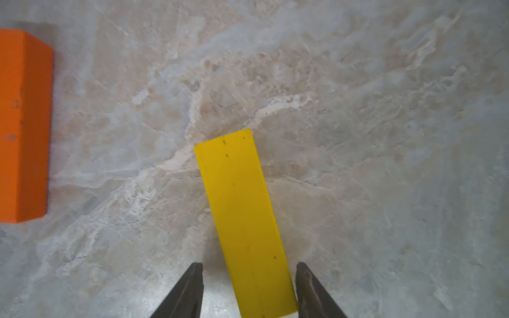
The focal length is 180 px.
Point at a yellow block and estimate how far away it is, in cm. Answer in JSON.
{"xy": [227, 156], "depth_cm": 9.0}
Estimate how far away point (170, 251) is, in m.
0.104
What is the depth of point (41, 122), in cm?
9.8
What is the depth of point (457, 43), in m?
0.104
